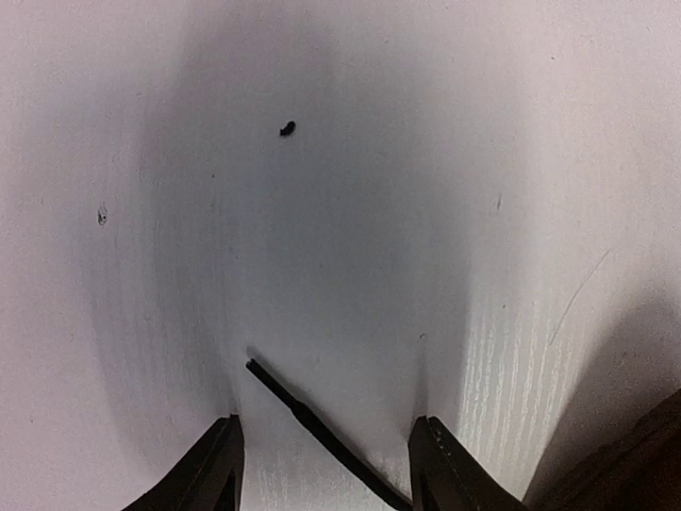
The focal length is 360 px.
<question>From the camera, how far is pixel (347, 54) in inches?</question>
<answer>3.4 in</answer>
<question>Work out how far pixel (95, 292) is from the camera's viewpoint. Report lengths in inches.</question>
<answer>3.6 in</answer>
<question>Estimate the camera's range to pixel (399, 294). Report lengths in inches.</question>
<answer>3.6 in</answer>
